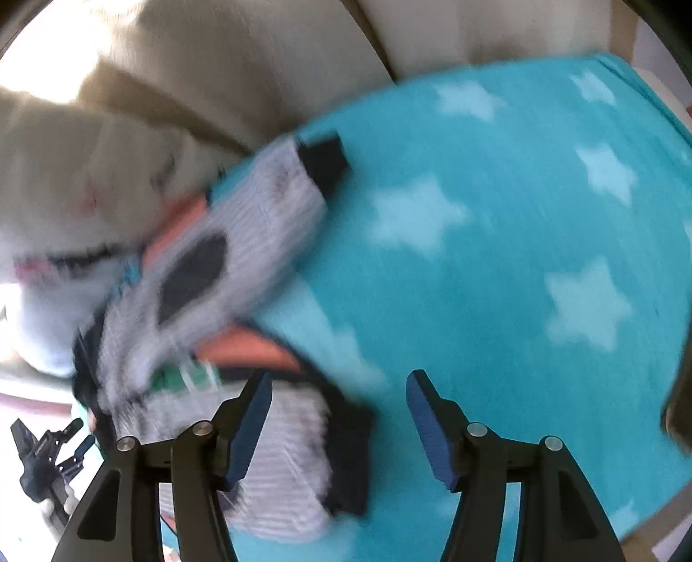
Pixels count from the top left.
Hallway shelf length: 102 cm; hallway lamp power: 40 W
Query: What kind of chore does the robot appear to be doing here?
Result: Handling or folding laundry
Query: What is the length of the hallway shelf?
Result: The hallway shelf is 102 cm long.
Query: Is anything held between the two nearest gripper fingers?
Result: No, there is nothing held between the two nearest gripper fingers.
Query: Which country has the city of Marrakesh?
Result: Morocco
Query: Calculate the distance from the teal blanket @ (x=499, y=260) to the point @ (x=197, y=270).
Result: 21.6 cm
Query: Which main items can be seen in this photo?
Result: Star-patterned blanket, grey garment, beige cushions, gripper fingers
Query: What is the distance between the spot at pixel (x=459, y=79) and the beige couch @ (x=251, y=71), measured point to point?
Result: 17.3 cm
